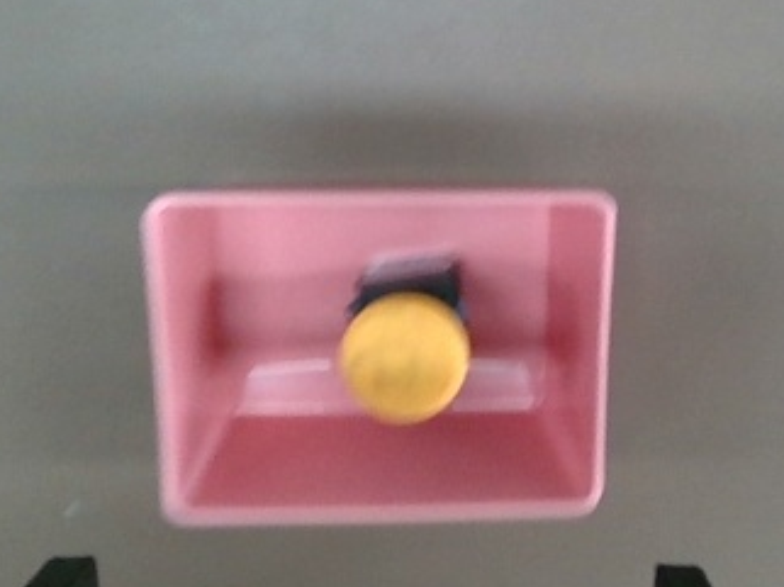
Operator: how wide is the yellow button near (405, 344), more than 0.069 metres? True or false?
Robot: false
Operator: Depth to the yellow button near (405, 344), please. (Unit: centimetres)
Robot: approximately 28.5 centimetres
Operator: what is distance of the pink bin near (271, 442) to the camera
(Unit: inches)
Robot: approximately 14.0 inches
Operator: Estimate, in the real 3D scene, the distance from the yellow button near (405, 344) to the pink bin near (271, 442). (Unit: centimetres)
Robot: approximately 9.8 centimetres
